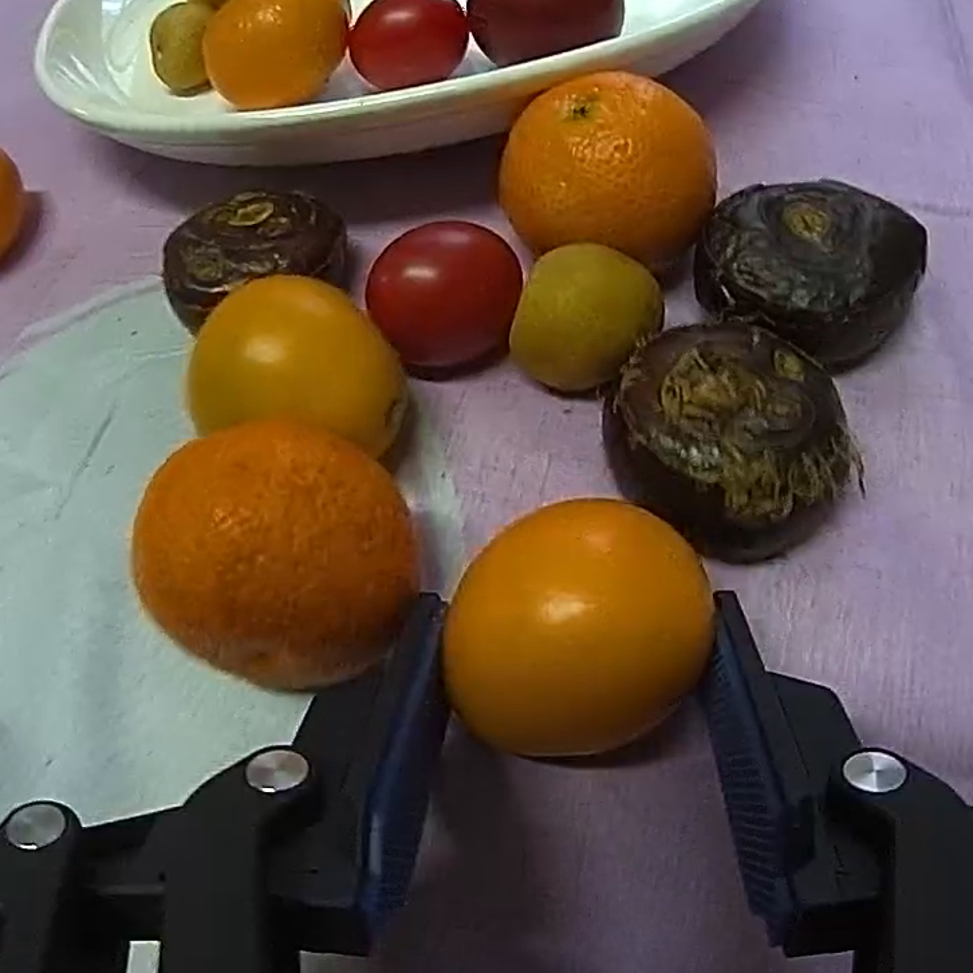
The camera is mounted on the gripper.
open gripper how much for the smooth orange fruit at column 576, row 634, in mm? No need to be exact. Spell it out.
=> thirty-six millimetres
Which has more distance from the camera: the smooth orange fruit at column 576, row 634 or the cherry tomato at column 442, row 290?
=> the cherry tomato
Measure the smooth orange fruit at column 576, row 634 to the red tomato at column 413, row 30, straight line. In mm, please. No need to be exact. Spell it out.
=> one hundred fifty-nine millimetres
